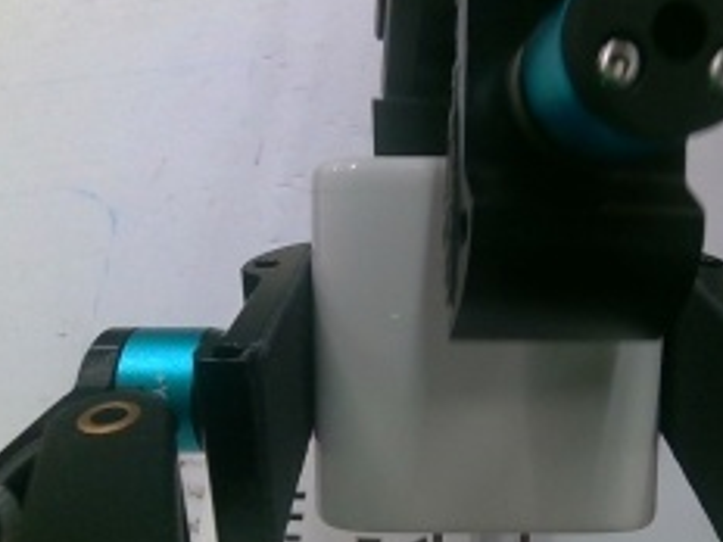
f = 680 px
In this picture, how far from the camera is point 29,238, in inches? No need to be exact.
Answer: 13 inches
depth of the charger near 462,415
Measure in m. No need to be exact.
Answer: 0.09 metres
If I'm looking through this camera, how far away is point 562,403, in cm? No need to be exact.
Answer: 9 centimetres
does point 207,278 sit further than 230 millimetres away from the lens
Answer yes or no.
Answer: Yes
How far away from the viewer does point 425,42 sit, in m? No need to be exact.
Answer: 0.12 metres
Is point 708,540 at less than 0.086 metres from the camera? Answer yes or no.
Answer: No
